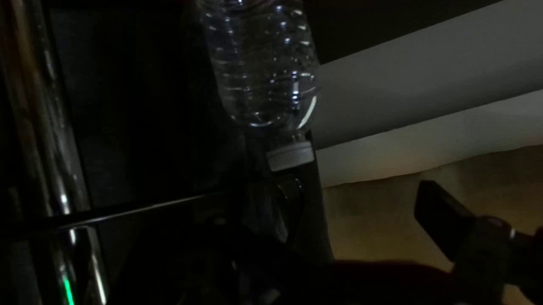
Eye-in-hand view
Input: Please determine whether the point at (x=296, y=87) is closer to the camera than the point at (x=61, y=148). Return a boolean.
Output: false
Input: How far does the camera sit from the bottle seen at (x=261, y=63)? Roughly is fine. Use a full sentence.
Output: Looking through the camera, the bottle seen at (x=261, y=63) is about 19 cm away.
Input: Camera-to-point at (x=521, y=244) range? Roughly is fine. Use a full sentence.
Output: The image puts the point at (x=521, y=244) at a depth of 11 cm.
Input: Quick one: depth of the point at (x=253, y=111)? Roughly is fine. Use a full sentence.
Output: The image puts the point at (x=253, y=111) at a depth of 19 cm.
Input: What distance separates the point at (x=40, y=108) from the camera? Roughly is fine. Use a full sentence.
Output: Judging by eye, the point at (x=40, y=108) is 13 cm from the camera.
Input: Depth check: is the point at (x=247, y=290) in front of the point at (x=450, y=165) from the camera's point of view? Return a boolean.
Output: true
